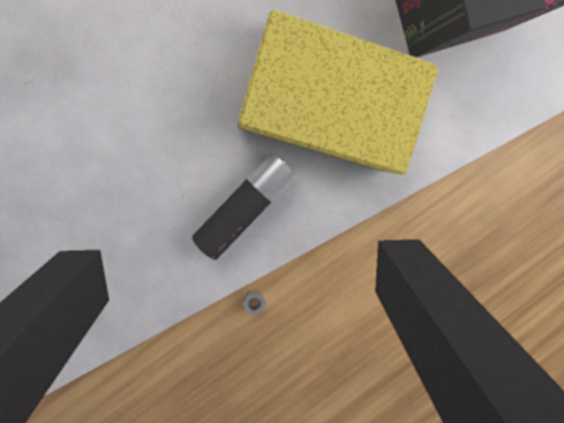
(1) Need the vertical delta between the gripper's pointing axis and the sponge at (337, 95) in gripper coordinates. I need it in mm. Roughly is fine. Say it as you would aloud.
Solution: Fifty-four millimetres up.
(2) Side of the sponge at (337, 95) with respect to the end effector: left or right?
Solution: Right.
(3) To line the tool tip up with the nut at (256, 307), do you move up or down in the image?
Solution: Down.
(4) how far left right up down to get on the point at (360, 102)
I need it in mm. Roughly is fine. Say it as you would aloud.
Solution: Sixty-two millimetres to the right, fifty millimetres up.
(5) Suppose you drive the end effector forward by 44 millimetres. Would you still come up short of the point at (123, 171)?
Solution: Yes.
(6) how far from the battery at (243, 206) are the gripper tips right now
I need it in mm. Roughly is fine. Say it as you would aloud.
Solution: Seventy-nine millimetres.
(7) Checking alignment with the point at (123, 171): does the arm go left or right?
Solution: Left.
